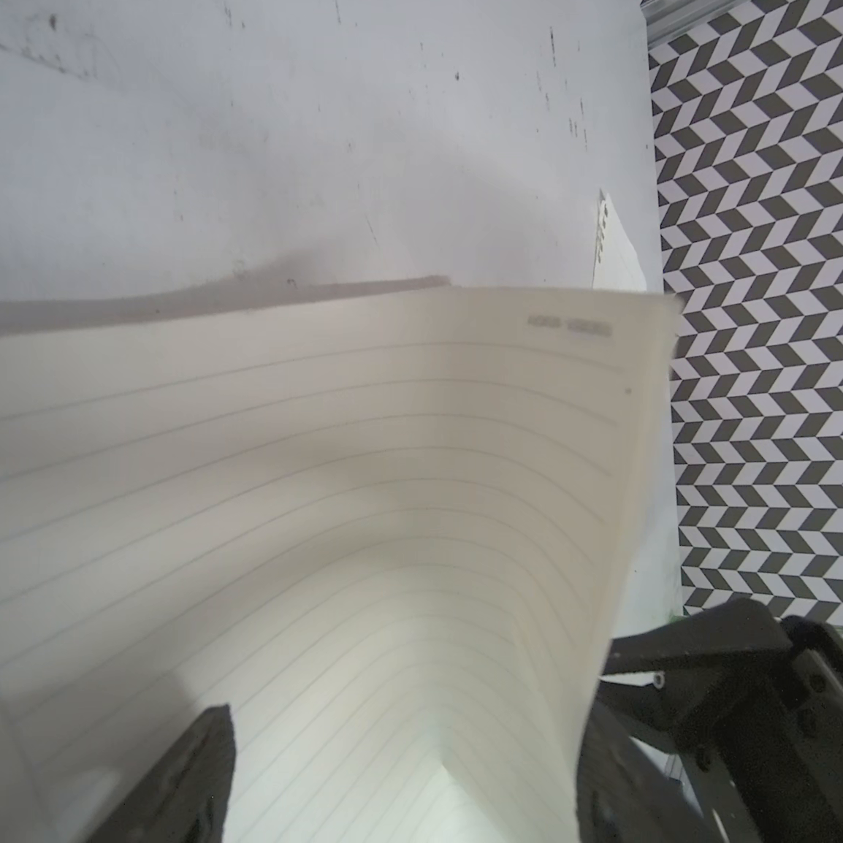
Q: Does the ray from the fingers go within 1 cm of the top cream-white lined paper page? True or false?
A: false
Q: Suppose you drive the end effector forward by 2 cm. Would you still come up short of the top cream-white lined paper page? True or false?
A: true
